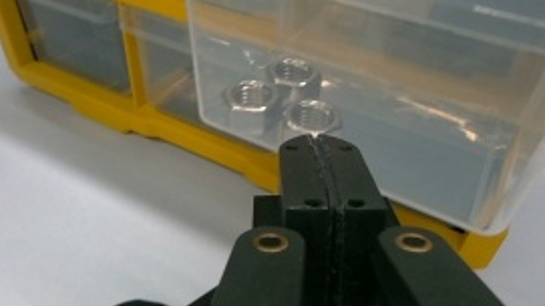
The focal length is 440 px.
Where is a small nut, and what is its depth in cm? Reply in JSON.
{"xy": [252, 97], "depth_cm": 15.5}
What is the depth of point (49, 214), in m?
0.28
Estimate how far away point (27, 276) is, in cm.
24.2
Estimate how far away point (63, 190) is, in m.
0.29
